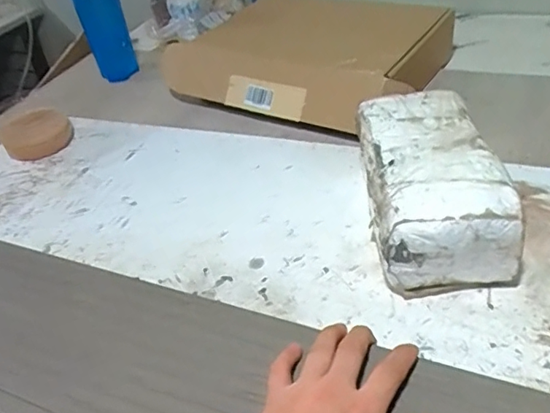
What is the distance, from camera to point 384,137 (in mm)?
557

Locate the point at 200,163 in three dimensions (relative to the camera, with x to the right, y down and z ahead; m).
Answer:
(-0.105, -0.061, 0.751)

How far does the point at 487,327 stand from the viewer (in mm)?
481

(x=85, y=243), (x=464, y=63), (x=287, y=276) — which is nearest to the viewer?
(x=287, y=276)

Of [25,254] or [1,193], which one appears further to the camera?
[1,193]

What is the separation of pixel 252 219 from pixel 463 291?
254mm

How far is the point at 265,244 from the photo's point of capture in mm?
599

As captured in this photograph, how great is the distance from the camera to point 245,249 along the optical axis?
0.595 meters

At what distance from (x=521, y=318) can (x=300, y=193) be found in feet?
0.949

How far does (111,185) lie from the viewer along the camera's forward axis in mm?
749

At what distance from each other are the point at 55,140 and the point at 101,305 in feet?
1.484

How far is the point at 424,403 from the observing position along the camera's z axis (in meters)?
0.358

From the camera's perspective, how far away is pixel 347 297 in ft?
1.745

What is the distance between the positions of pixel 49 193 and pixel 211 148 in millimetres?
235

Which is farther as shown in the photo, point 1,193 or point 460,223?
point 1,193

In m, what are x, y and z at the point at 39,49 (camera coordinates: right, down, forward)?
(-0.562, -0.374, 1.275)

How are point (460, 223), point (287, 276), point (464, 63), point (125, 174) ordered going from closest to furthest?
point (460, 223) < point (287, 276) < point (125, 174) < point (464, 63)

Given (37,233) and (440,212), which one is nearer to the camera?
(440,212)

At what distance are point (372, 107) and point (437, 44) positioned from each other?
29.4 cm

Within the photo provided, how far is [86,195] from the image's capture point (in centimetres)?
73.6

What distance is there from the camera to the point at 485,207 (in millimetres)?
456

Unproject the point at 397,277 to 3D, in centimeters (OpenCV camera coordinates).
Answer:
(11.4, 6.6, 49.9)

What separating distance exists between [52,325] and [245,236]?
0.231 metres
